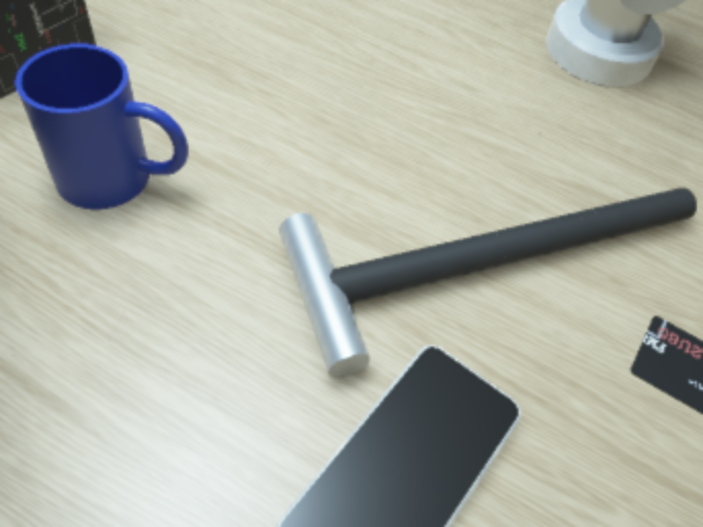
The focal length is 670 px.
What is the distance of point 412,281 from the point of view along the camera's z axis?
1.426 feet

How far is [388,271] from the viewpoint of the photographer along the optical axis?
1.405 feet

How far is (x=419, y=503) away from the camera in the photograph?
362 millimetres

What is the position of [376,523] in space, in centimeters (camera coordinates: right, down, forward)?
(1.4, 13.6, 35.4)

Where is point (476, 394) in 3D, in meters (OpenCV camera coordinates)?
(0.076, 0.078, 0.401)

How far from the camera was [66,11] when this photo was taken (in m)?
0.523

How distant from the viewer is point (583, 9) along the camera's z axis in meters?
0.592

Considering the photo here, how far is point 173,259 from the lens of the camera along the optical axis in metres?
0.450

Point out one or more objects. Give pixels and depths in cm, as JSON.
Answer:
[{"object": "hammer", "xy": [445, 263], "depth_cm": 43.8}, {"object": "mug", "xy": [99, 134], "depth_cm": 41.7}, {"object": "phone", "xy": [396, 484], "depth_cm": 36.6}]

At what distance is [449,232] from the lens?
0.483 meters

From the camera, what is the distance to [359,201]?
1.617 ft
